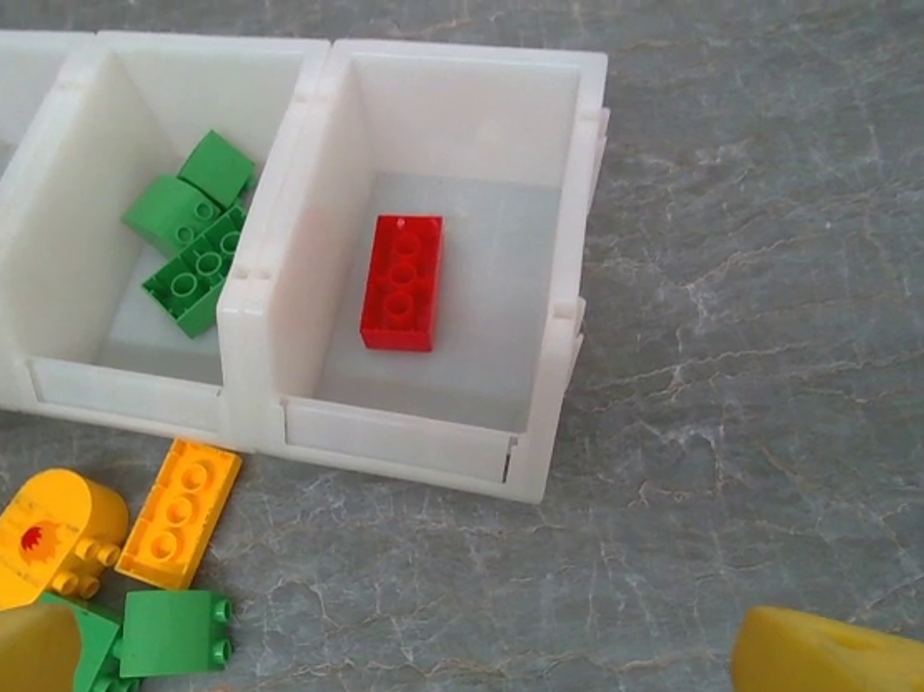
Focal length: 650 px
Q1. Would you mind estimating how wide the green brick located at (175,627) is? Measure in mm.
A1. 40

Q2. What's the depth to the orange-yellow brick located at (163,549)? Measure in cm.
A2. 28.5

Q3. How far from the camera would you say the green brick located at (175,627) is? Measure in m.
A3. 0.255

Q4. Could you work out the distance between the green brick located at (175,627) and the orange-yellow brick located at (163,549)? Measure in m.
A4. 0.042

